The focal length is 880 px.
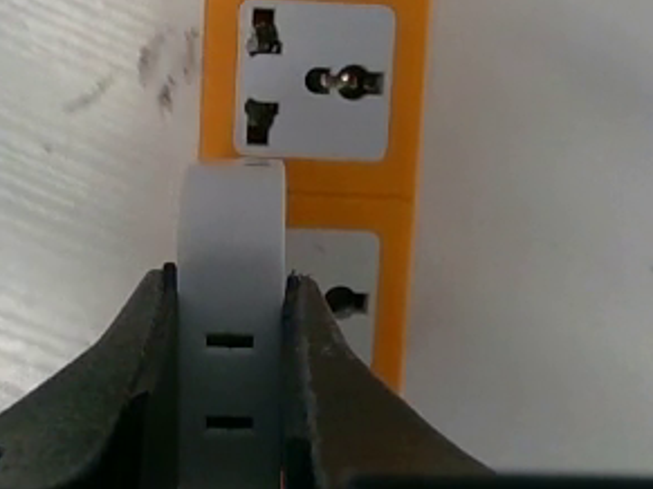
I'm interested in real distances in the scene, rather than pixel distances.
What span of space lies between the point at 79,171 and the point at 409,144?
0.08 meters

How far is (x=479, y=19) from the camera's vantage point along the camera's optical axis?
0.719 ft

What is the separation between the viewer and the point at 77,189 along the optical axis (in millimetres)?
214

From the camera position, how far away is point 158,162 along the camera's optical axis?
216 millimetres

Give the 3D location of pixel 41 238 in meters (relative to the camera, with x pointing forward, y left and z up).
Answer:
(0.216, 0.071, 0.001)

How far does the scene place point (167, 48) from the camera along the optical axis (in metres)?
0.21

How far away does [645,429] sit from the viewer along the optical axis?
0.25m

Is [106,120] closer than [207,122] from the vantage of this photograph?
No

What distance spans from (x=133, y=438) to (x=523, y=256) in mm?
168

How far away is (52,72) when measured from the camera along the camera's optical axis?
0.21 m

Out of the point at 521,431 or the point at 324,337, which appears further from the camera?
the point at 521,431

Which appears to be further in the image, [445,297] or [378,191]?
[445,297]

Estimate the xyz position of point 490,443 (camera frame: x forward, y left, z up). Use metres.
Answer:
(0.244, -0.044, -0.053)

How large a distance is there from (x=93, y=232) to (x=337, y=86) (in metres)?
0.07

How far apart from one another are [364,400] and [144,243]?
13.7cm

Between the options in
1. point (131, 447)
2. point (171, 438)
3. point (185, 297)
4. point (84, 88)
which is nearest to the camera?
point (131, 447)

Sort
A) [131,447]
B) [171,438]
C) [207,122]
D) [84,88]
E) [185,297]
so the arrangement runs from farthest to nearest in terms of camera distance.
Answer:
1. [84,88]
2. [207,122]
3. [185,297]
4. [171,438]
5. [131,447]

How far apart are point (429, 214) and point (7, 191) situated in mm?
106

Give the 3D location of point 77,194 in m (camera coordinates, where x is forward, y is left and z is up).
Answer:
(0.215, 0.062, 0.013)

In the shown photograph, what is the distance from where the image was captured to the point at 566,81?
0.741 feet

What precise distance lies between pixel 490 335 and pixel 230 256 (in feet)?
0.41

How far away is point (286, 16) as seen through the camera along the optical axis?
18.1 centimetres

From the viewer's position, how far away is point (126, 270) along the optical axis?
0.723ft
